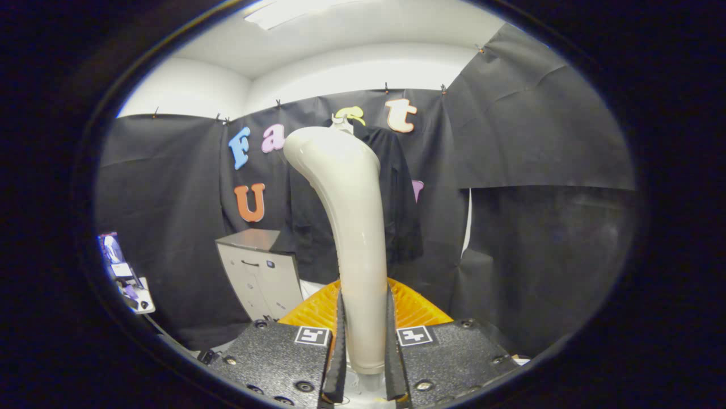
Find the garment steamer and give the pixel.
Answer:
(351,227)

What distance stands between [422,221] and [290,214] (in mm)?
743

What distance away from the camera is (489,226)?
77.5cm

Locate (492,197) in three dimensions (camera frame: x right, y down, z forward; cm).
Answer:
(60.6, -5.2, 73.9)

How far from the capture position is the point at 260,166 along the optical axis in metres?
1.070

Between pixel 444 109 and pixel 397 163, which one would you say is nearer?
pixel 397 163

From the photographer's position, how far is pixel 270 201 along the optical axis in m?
1.100

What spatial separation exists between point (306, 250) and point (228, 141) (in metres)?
1.261

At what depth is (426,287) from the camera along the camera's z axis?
1.042 m

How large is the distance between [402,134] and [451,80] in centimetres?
71.8

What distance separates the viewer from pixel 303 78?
109.5cm

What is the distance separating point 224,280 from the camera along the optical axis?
94.2 cm

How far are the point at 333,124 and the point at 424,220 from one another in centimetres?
78.7

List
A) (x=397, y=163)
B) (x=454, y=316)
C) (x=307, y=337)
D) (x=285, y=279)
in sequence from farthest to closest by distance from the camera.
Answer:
(x=454, y=316) > (x=285, y=279) > (x=397, y=163) > (x=307, y=337)

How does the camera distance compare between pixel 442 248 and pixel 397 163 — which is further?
pixel 442 248

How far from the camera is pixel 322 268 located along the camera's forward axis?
599mm

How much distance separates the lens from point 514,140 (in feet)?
1.453

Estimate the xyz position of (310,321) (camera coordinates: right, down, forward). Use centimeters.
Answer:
(-3.1, 6.9, 7.5)
